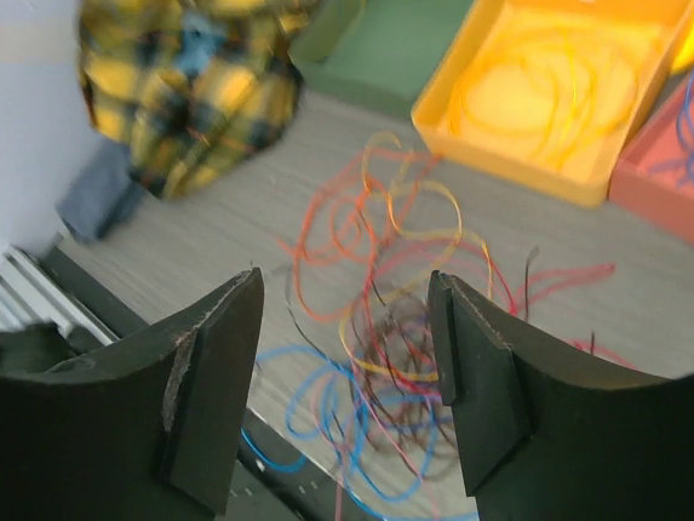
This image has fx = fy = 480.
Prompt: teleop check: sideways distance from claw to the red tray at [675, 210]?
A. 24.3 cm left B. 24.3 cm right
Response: B. 24.3 cm right

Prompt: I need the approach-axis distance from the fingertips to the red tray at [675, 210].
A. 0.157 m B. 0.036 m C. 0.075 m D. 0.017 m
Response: A. 0.157 m

